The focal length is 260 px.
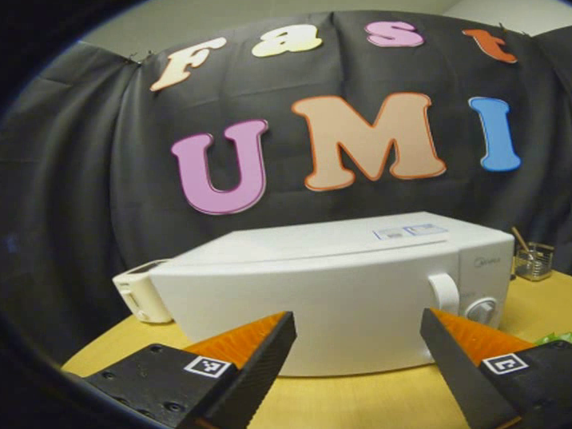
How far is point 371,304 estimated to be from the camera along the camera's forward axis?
0.210m

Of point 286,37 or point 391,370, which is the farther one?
point 286,37

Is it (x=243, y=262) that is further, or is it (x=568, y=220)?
(x=568, y=220)

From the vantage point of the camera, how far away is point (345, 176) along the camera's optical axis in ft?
1.886

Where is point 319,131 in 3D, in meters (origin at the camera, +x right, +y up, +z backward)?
(0.071, 0.224, -0.574)

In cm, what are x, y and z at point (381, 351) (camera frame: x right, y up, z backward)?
(9.4, -17.0, -22.6)

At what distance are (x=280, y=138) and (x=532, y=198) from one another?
27.67 inches

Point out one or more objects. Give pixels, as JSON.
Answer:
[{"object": "wooden table", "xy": [353, 414]}]

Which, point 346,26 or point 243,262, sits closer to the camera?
point 243,262

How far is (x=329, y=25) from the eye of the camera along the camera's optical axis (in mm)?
548

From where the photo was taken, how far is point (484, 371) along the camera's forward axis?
2.06 inches

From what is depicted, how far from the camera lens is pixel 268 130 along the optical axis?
23.70 inches

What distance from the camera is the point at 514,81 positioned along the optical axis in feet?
1.430

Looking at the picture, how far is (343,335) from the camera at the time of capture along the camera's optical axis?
226mm

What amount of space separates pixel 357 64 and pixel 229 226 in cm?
58.7

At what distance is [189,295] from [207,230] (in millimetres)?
441

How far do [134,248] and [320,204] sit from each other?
0.621 meters

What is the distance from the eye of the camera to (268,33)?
1.920 feet
